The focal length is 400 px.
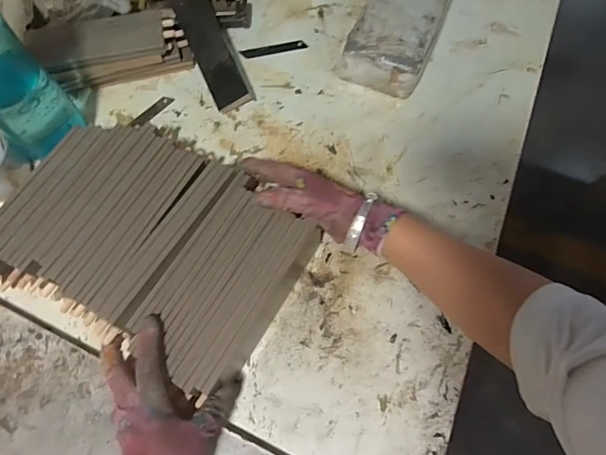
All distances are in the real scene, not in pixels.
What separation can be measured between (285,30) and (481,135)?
1.052 feet

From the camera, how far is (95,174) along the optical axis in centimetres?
43.6

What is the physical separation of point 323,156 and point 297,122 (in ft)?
0.20

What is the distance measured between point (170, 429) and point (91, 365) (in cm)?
14.0

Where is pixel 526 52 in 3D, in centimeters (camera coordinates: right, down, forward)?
(32.0, -25.5, 61.7)

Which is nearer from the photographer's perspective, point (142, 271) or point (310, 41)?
point (142, 271)

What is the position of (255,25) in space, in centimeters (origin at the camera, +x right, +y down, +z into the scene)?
(-7.6, -31.4, 60.3)

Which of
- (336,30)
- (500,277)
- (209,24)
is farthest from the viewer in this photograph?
(336,30)

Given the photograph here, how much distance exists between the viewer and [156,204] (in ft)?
1.40

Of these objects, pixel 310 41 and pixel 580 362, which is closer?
pixel 580 362

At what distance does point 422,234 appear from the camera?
1.277 ft

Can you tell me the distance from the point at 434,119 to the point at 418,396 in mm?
349

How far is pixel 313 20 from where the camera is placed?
0.62m

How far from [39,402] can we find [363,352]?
35.2cm

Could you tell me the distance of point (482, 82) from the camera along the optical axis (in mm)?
586

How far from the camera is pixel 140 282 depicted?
15.26 inches

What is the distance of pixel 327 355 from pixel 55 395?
29.5 centimetres

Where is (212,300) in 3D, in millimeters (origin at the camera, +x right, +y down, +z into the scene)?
(-93, 73, 395)

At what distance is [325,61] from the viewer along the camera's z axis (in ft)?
1.93

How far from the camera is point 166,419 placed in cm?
34.1

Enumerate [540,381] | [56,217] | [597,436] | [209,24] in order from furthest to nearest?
[209,24]
[56,217]
[540,381]
[597,436]

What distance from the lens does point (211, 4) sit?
1.896ft

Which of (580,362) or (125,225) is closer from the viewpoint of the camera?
(580,362)
